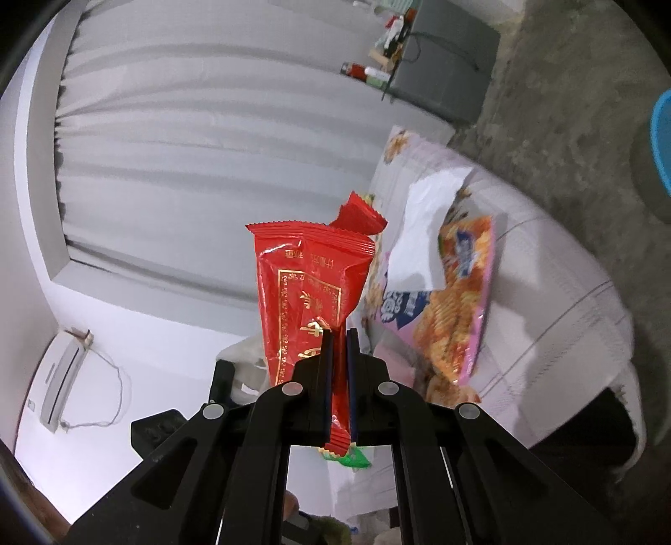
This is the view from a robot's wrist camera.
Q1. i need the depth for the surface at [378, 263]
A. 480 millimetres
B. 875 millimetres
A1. A. 480 millimetres

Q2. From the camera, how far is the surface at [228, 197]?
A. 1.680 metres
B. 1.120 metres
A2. B. 1.120 metres

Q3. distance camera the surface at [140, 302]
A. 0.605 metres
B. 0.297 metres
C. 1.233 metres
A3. C. 1.233 metres

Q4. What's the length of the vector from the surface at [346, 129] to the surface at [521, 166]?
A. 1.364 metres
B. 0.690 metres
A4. B. 0.690 metres

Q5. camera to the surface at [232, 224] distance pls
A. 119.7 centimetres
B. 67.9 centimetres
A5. A. 119.7 centimetres

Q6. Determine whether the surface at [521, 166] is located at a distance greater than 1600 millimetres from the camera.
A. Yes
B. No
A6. B. No

